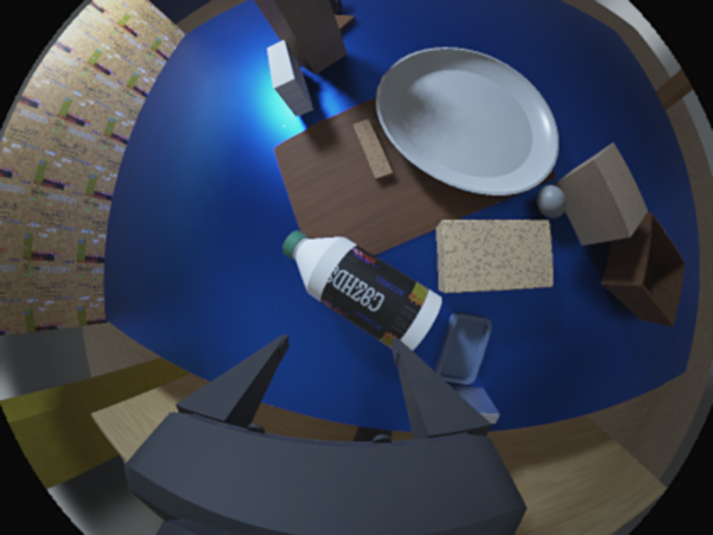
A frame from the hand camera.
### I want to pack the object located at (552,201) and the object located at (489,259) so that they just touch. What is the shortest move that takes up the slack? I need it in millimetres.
22 mm

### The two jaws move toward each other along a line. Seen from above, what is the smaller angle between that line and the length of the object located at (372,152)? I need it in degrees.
71°

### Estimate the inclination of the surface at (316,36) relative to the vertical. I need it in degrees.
0°

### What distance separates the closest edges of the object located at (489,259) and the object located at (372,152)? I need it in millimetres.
82 mm

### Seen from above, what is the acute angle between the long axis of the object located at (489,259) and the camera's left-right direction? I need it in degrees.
2°

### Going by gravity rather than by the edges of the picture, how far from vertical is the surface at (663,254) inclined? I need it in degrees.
0°

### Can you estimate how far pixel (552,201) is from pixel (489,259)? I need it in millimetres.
117 mm

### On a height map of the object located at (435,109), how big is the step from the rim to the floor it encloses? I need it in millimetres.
24 mm

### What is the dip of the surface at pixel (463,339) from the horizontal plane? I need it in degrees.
0°

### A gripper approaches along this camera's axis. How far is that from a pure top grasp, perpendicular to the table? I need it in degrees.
11°

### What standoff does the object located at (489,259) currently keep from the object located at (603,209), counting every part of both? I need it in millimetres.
70 mm

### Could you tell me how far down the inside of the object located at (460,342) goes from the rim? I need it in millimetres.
8 mm

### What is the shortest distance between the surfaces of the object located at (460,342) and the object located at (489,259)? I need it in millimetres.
27 mm

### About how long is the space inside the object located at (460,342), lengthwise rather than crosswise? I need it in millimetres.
72 mm

